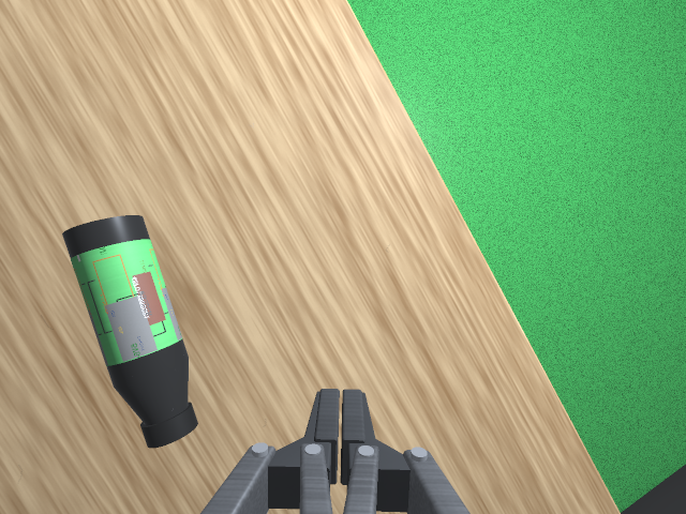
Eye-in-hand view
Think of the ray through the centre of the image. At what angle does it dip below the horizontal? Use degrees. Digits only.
81
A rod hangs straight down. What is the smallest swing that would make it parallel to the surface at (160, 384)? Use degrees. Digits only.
60
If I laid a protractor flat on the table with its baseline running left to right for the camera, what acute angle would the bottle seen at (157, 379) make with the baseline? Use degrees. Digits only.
73
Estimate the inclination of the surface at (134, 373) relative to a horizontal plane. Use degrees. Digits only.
4
